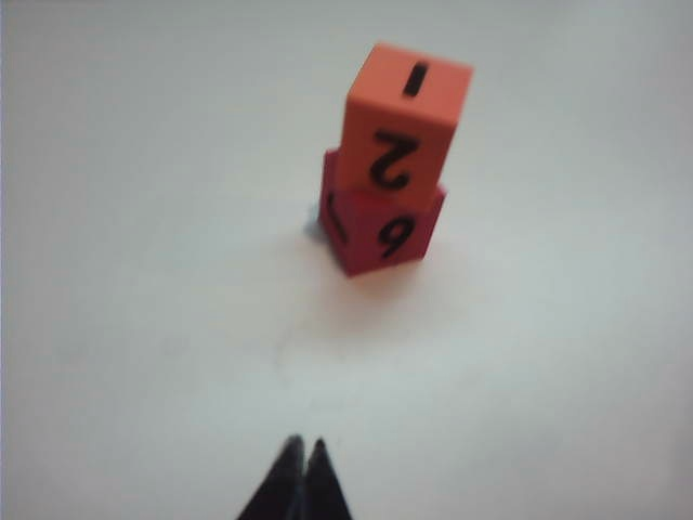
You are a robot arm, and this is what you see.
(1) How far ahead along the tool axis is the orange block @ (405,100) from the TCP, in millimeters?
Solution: 160
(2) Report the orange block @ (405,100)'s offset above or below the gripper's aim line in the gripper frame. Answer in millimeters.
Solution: up: 36
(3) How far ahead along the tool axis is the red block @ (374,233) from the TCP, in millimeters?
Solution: 169
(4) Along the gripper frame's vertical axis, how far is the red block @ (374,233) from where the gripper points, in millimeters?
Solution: down: 33
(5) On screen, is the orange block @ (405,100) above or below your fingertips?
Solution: above
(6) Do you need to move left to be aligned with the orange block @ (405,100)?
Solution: no
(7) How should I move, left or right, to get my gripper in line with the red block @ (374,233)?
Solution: right
